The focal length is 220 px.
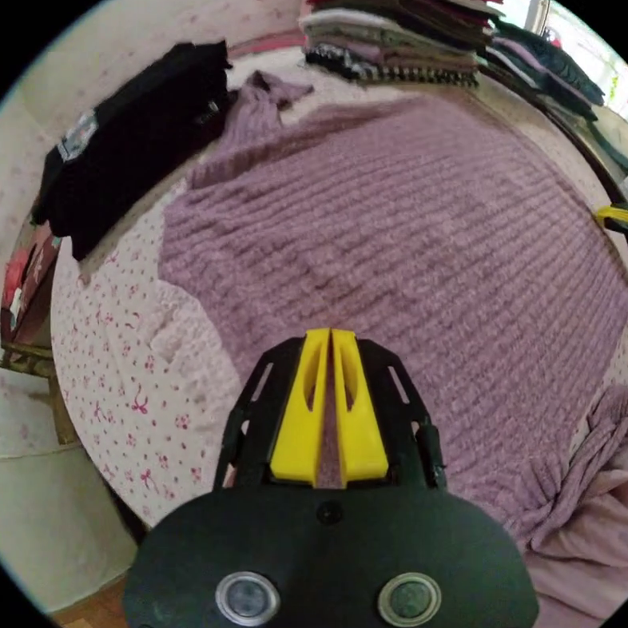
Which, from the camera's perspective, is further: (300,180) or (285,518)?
(300,180)

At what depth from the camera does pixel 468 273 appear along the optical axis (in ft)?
0.599

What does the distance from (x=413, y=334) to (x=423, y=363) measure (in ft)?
0.084

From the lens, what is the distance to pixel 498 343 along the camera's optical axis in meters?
0.162

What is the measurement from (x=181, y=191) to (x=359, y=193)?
0.254 metres

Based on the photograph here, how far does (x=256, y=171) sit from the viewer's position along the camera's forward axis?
0.253 metres

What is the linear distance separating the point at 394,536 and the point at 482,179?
357mm

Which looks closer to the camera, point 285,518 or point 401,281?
point 285,518

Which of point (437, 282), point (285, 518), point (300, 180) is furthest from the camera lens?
point (300, 180)

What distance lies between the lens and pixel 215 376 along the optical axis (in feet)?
0.578

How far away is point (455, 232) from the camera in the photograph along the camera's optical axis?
0.638 feet

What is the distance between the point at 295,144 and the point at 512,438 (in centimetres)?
40.6

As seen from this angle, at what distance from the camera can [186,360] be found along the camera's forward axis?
7.52 inches

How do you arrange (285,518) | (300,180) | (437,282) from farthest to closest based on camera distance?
(300,180) > (437,282) > (285,518)

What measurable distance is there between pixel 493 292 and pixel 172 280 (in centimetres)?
32.0

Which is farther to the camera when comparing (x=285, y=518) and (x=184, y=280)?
(x=184, y=280)

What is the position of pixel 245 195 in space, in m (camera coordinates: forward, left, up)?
(0.236, 0.079, 0.136)

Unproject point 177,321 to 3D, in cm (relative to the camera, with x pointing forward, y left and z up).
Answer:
(20.0, 13.4, -0.4)

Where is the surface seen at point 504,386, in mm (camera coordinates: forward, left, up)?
(151, -174, -62)

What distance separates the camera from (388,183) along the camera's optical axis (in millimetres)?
227

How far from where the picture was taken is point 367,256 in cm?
19.8

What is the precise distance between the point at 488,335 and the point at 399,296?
93 mm

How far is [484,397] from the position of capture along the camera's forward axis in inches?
5.96
